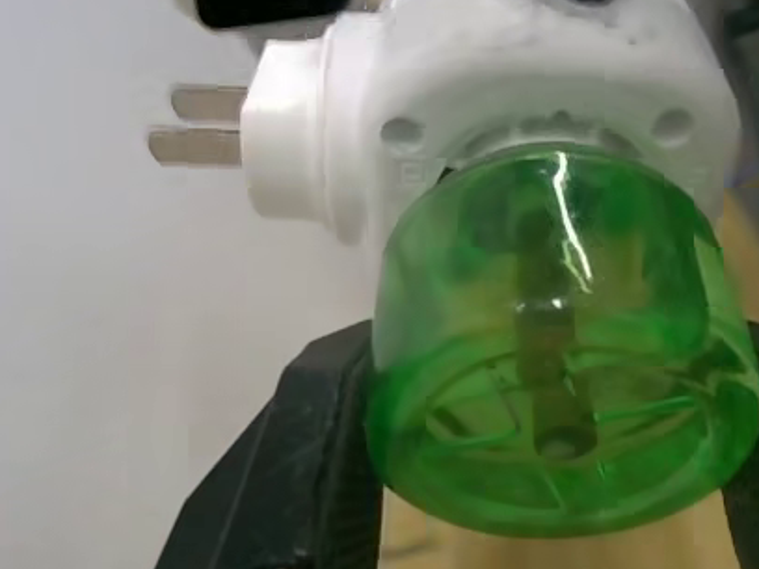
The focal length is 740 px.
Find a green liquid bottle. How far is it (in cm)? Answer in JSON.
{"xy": [566, 389], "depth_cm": 7.1}
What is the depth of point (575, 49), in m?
0.09
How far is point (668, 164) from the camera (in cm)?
9.3
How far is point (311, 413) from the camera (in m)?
0.07
